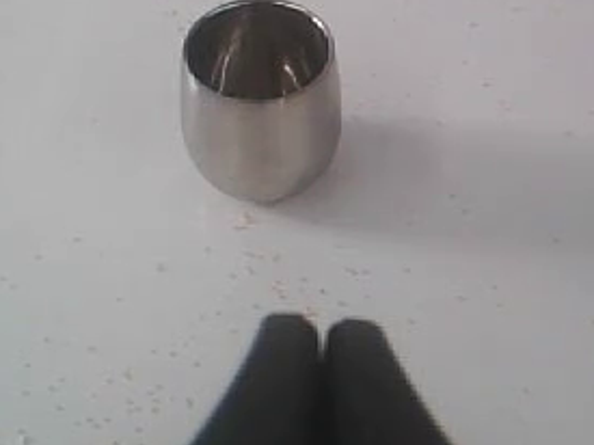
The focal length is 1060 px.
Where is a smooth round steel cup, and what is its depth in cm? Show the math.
Pixel: (260, 68)
Endpoints: (182, 100), (340, 100)
Size in the image = 340 - 182 = 158 px
True size ≈ 7.0 cm
Depth = focal length * true size / size in the image = 1060 * 7.0 / 158 = 47.0 cm
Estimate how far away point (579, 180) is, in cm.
51.1
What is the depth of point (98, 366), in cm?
44.5
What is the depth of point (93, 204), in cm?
50.5
